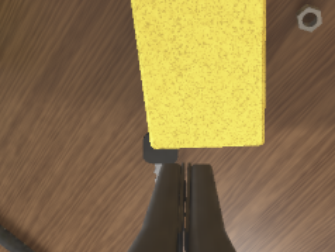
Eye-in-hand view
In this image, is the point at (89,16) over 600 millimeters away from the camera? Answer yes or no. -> No
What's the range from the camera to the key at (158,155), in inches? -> 12 inches
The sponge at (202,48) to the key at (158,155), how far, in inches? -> 4 inches
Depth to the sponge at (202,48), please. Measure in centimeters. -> 23 centimeters
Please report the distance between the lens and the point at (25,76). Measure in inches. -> 12 inches
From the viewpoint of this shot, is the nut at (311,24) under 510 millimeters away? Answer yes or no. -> Yes
